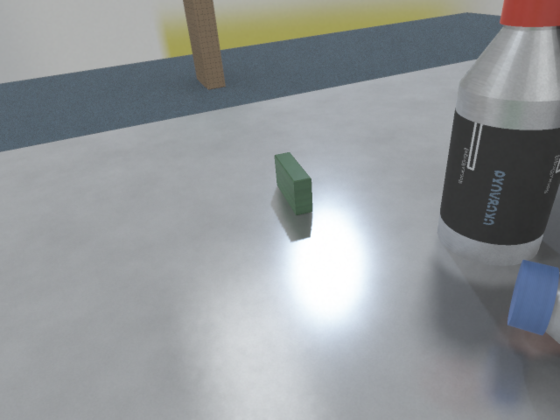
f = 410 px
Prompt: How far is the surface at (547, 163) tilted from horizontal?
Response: 90°

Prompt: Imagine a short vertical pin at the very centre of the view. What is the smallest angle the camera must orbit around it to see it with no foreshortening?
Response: 31°

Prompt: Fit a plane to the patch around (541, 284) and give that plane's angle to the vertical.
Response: 61°

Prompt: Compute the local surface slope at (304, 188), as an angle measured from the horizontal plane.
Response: 90°

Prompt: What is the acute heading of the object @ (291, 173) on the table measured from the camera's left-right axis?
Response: 74°

